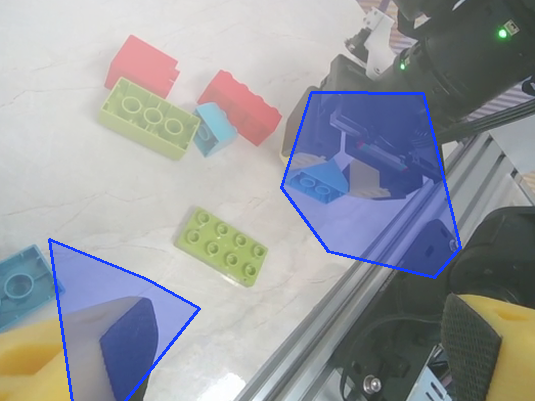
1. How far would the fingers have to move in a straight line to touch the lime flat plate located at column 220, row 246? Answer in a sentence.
The Euclidean distance from the gripper fingertips to the lime flat plate located at column 220, row 246 is 20.3 centimeters.
